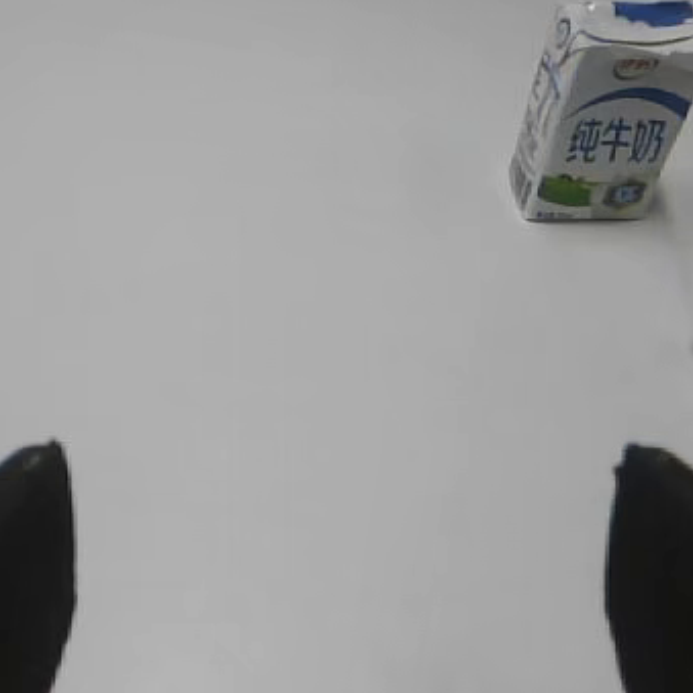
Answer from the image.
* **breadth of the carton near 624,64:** 0.072 metres.
